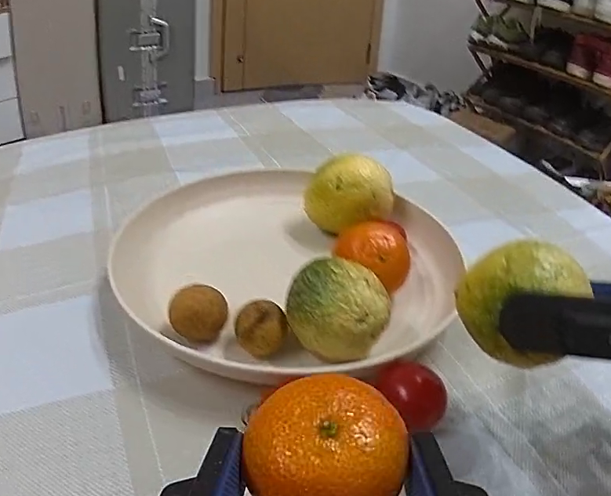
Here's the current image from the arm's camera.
> Straight-line distance, the spot at 260,56 to the spot at 305,57? [mm]
Around 296 millimeters, point to point.
> Does the photo show a red cherry tomato?
Yep
> Where in the image do you see a cream plate, and how far from the camera (in mm)?
149,249, 337 millimeters
> How far away does the yellow-green guava at 518,296 sit from the point where this was shot? [mm]
The depth is 123 millimeters.
> Depth to the spot at 475,347, please. [mm]
291 millimeters or so.
> Point to an orange, then give the depth in mm.
325,453, 96 millimeters
